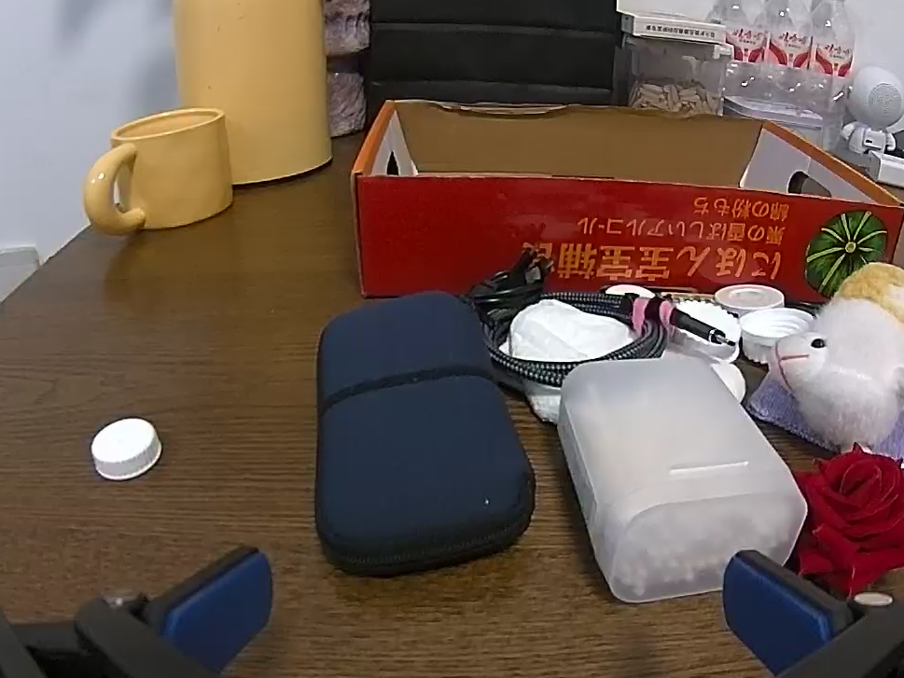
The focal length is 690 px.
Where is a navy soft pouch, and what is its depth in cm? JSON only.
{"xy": [423, 465], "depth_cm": 22.6}
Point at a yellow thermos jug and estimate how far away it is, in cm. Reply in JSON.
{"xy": [246, 2], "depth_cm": 48.2}
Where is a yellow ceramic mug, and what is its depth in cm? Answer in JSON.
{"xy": [169, 162], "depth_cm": 45.6}
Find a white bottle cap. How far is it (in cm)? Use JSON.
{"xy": [127, 449], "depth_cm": 25.2}
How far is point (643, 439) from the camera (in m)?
0.218
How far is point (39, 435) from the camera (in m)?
0.271
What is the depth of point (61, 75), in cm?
74.1
